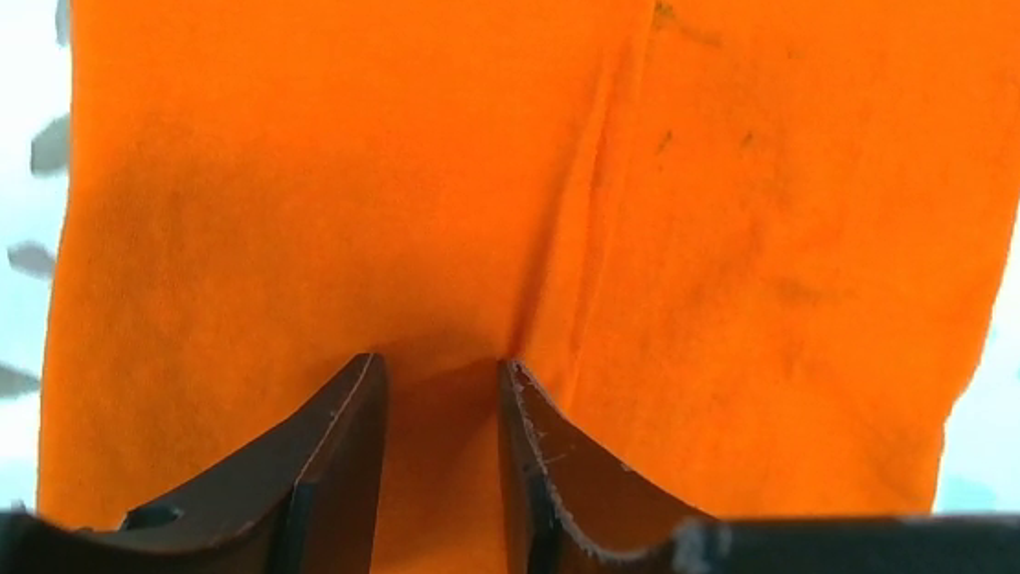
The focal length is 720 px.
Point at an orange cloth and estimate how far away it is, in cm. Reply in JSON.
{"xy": [647, 103], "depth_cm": 14.9}
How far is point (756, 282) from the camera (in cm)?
16.0
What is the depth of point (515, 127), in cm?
14.5
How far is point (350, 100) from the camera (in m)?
0.139
